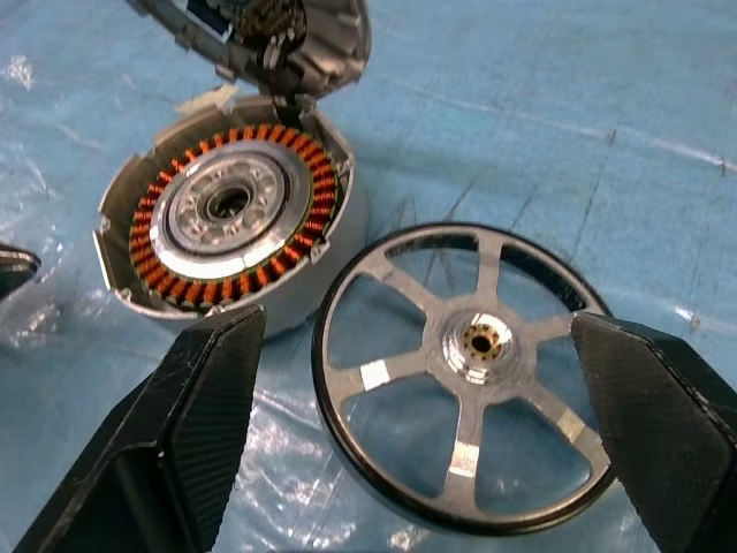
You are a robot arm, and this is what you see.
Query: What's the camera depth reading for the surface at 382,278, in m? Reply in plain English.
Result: Roughly 0.152m from the viewpoint.
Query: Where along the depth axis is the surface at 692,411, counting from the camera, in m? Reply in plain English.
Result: I'd say 0.064m.
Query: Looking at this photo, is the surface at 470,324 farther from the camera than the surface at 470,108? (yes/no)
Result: no
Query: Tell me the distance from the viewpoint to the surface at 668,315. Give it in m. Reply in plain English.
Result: Estimated at 0.137m.
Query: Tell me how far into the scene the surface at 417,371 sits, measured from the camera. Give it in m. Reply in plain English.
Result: About 0.137m.
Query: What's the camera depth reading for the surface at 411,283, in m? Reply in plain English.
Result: Roughly 0.152m.
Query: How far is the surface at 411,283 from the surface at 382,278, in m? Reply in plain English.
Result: The distance is about 0.010m.
